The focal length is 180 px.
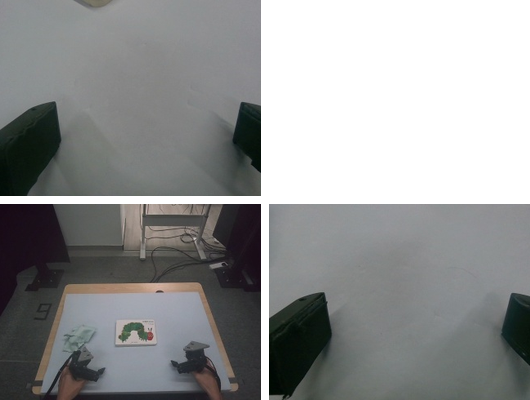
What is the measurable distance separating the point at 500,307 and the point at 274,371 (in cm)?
10.6

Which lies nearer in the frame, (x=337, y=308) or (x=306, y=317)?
(x=306, y=317)

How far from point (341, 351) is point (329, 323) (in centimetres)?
1.6

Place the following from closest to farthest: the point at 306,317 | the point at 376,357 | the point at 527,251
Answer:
the point at 306,317
the point at 376,357
the point at 527,251

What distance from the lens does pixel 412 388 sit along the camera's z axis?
0.082m

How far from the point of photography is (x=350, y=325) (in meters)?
0.095

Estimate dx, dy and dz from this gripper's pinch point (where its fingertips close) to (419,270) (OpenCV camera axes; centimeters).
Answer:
(-0.2, -2.6, -0.4)

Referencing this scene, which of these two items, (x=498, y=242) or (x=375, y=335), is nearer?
(x=375, y=335)

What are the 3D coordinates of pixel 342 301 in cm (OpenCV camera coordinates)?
(-3.2, 0.0, 10.0)

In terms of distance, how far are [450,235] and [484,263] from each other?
1.18 inches

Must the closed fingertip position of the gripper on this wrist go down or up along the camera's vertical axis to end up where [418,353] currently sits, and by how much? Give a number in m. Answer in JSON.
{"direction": "down", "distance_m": 0.019}

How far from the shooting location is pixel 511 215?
0.128 meters

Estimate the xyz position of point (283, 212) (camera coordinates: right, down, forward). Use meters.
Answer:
(-0.084, -0.065, 0.129)

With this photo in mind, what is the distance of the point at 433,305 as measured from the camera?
0.099m

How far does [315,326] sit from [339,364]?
0.084ft

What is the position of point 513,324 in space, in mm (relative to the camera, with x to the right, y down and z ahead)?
(51, 10, 78)

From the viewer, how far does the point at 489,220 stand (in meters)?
0.126

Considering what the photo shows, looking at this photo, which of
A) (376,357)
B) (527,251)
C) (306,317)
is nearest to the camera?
(306,317)

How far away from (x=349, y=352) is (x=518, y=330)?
79mm

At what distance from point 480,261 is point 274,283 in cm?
12.6

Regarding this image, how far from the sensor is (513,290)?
0.102 m

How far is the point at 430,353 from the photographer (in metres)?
0.088

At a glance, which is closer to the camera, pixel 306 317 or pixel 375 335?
pixel 306 317

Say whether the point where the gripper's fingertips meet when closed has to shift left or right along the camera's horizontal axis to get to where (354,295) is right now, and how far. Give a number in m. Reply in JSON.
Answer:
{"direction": "left", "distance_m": 0.040}

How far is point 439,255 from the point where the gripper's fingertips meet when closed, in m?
0.039

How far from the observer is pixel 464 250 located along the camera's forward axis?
114 millimetres

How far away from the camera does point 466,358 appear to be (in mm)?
87
